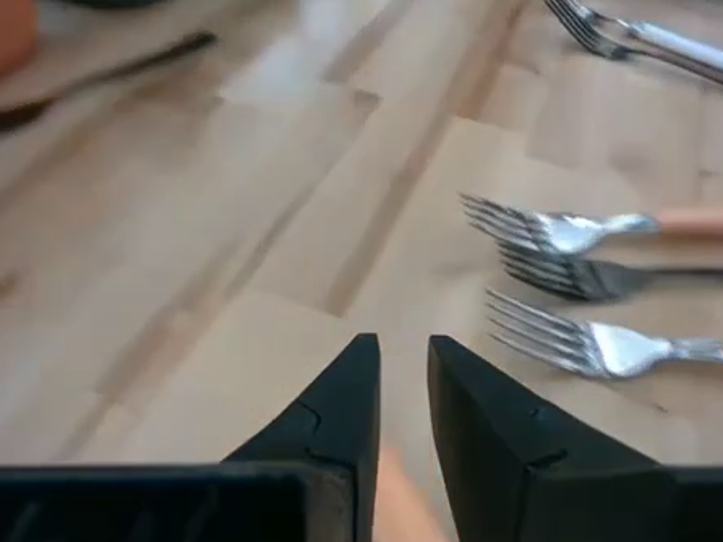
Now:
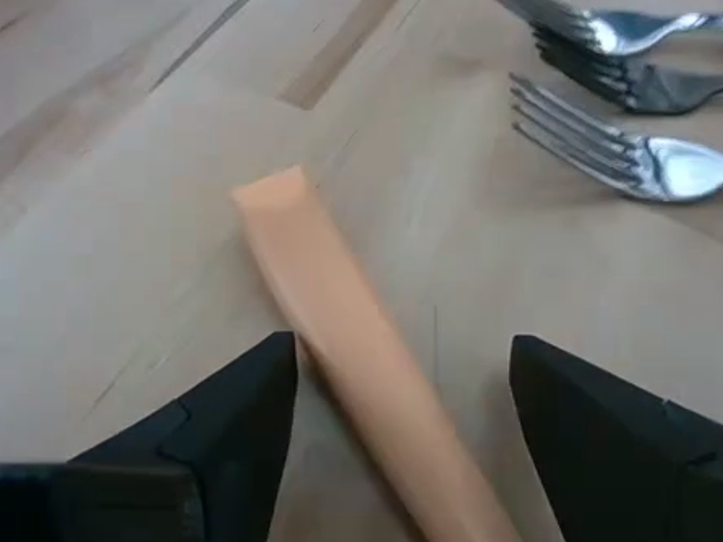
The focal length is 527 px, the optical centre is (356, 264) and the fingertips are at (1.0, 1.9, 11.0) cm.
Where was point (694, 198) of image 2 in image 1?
[629, 375]
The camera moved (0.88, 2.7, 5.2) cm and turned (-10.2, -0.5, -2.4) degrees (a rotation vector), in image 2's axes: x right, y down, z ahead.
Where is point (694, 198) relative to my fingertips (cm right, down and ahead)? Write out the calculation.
In image 1: (629, 375)
Lens distortion: small
With the camera's turn undone = (629, 375) rotated by (10.2, 0.5, 2.4) degrees = (626, 291)
Disparity in y = 291 - 198 = 93 px
Pixels from centre = 291 - 264 = 27 px
Depth = (focal length * move down - pixels from centre * move ahead) / disparity = (527 * 2.7 - 27 * 5.2) / 93 = (1422.9 - 140.4) / 93 = 1282.5 / 93 = 13.8 cm
Right of the camera ≈ 9.0 cm
Down from the camera ≈ -1.7 cm
From the fingertips = (right, down, depth) - fingertips = (9.0, -1.7, 13.8) - (1.0, 1.9, 11.0) = (8.0, -3.6, 2.8) cm
If I closed now, would that point be between the fingertips? no
